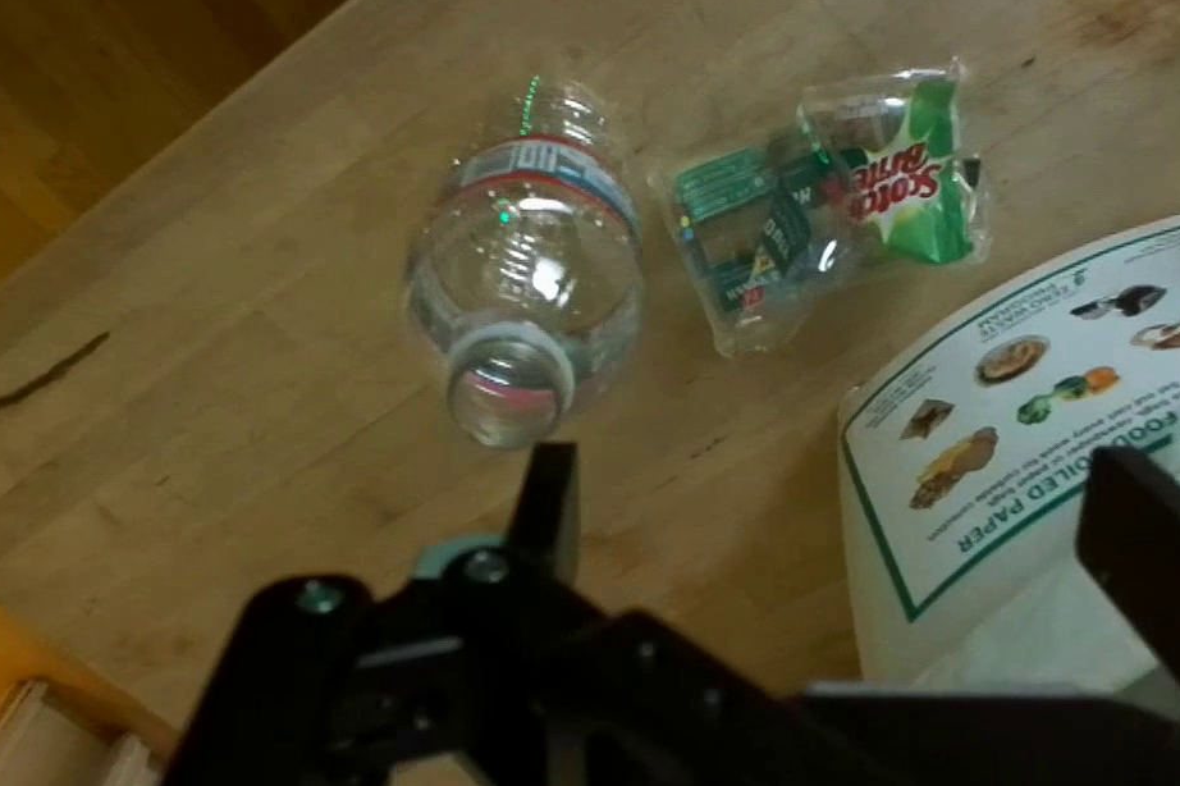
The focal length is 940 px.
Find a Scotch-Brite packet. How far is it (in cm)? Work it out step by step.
Pixel: (883, 117)
Opposite edges: (879, 75), (914, 259)
Span in pixels = sqrt((914 - 879)^2 + (259 - 75)^2) = 187 px
Real span ≈ 7.0 cm
Depth = focal length * real span / span in pixels = 940 * 7.0 / 187 = 35.2 cm
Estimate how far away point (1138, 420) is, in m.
0.286
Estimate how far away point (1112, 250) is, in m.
0.375
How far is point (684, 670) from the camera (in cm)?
9.0
